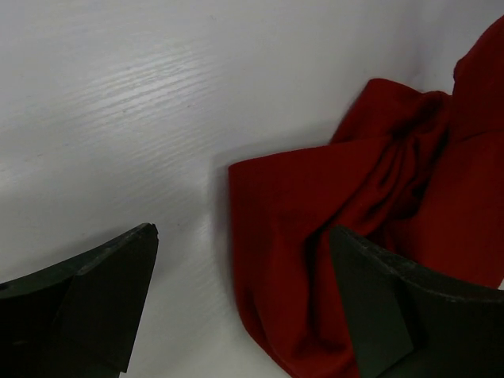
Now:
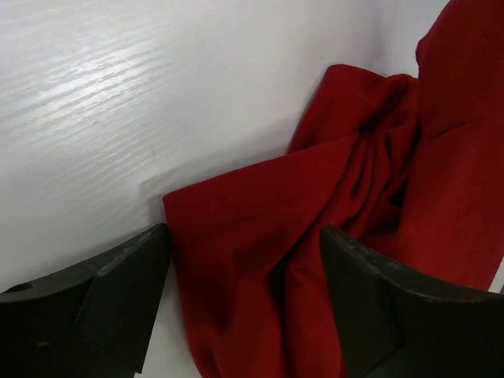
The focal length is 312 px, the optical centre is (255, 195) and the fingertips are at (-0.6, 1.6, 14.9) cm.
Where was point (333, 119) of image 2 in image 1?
[370, 122]
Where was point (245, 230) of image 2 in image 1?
[289, 202]
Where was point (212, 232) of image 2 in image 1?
[264, 200]
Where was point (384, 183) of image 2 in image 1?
[409, 179]
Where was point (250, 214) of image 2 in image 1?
[295, 188]
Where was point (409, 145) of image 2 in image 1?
[433, 149]
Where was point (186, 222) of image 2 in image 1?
[246, 190]
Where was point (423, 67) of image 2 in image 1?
[458, 83]
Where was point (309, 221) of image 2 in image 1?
[341, 201]
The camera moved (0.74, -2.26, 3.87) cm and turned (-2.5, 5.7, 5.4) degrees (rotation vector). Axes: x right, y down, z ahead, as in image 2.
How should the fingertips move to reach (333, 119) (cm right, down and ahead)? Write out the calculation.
Match in image 1: (370, 122)
Lens distortion: small
With the camera's turn undone = (370, 122) rotated by (2.5, -5.7, -5.4) degrees = (329, 101)
Shift in y = 101 − 119 = -18 px
Pixels from centre = 101 − 195 = -94 px
Depth = (focal length × move down − pixels from centre × move ahead) / shift = (312 × (-2.26) − (-94) × 3.87) / (-18) = (-705.12 − (-363.78)) / (-18) = -341.34 / (-18) = 19.0 cm
Right of the camera = (x − centre x) × depth / focal length = (333 − 255) × 19.0 / 312 = 4.8 cm
Down from the camera = (y − centre y) × depth / focal length = (119 − 195) × 19.0 / 312 = -4.6 cm
Offset = (right, down, depth) − fingertips = (4.8, -4.6, 19.0) − (-0.6, 1.6, 14.9) = (5.4, -6.2, 4.1) cm
If I closed now, would that point be between the fingertips? no
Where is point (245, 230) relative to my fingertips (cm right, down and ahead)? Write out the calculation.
Match in image 1: (289, 202)
Lens distortion: small
With the camera's turn undone = (289, 202) rotated by (2.5, -5.7, -5.4) degrees = (258, 187)
Shift in y = 187 − 230 = -43 px
Pixels from centre = 187 − 195 = -8 px
Depth = (focal length × move down − pixels from centre × move ahead) / shift = (312 × (-2.26) − (-8) × 3.87) / (-43) = (-705.12 − (-30.96)) / (-43) = -674.16 / (-43) = 15.7 cm
Right of the camera = (x − centre x) × depth / focal length = (245 − 255) × 15.7 / 312 = -0.5 cm
Down from the camera = (y − centre y) × depth / focal length = (230 − 195) × 15.7 / 312 = 1.8 cm
Offset = (right, down, depth) − fingertips = (-0.5, 1.8, 15.7) − (-0.6, 1.6, 14.9) = (0.1, 0.2, 0.8) cm
If I closed now, would that point be between the fingertips? yes
